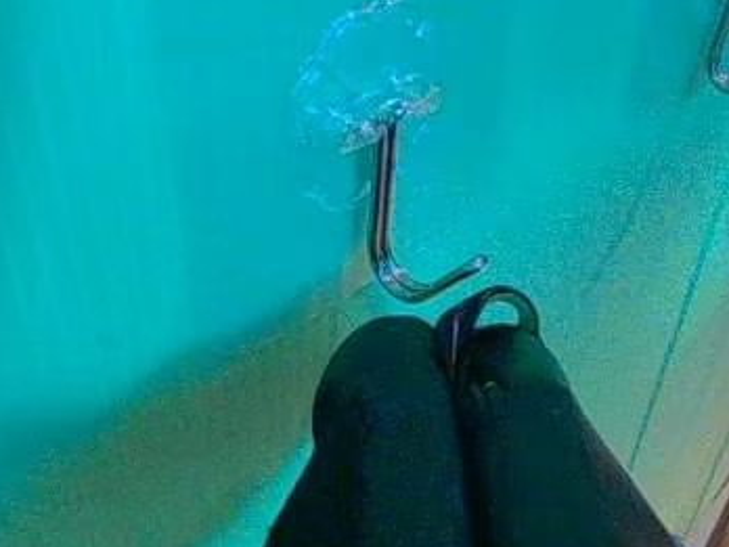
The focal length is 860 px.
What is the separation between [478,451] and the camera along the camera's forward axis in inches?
3.05

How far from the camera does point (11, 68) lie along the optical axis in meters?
0.066

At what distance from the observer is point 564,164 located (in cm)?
14.0

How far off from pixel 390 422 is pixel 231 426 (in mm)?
32

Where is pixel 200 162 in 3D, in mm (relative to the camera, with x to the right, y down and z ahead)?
(-16, -11, 84)

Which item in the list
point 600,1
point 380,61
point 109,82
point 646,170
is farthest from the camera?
point 646,170

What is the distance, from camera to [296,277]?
0.334 feet

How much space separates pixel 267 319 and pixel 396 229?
2.2cm

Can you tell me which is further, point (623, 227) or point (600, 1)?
point (623, 227)

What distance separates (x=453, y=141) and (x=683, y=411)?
229 mm

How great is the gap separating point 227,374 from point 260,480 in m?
0.023

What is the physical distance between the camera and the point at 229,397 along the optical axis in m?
0.104

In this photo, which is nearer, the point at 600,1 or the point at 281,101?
the point at 281,101

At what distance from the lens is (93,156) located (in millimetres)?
75

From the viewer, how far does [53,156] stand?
7.2 cm

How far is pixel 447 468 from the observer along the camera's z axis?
0.074 meters

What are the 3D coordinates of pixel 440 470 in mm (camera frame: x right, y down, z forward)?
(7, 17, 73)

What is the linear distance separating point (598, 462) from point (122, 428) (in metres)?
0.051

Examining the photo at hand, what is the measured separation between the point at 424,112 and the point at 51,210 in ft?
0.150

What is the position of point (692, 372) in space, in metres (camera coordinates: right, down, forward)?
(0.111, 0.033, 0.287)

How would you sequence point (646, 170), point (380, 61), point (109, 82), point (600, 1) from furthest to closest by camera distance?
point (646, 170), point (600, 1), point (380, 61), point (109, 82)

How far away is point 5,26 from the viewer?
2.54 inches
